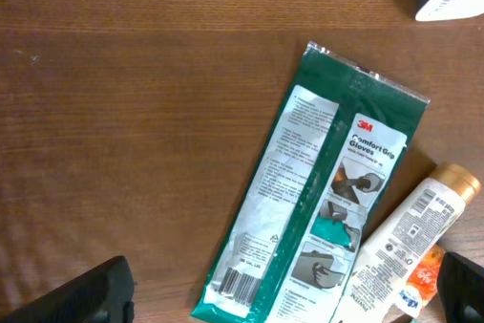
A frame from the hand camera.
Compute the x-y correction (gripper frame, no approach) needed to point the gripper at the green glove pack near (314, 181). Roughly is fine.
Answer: right: 28 millimeters, down: 85 millimeters
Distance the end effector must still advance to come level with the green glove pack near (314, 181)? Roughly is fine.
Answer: 205 millimeters
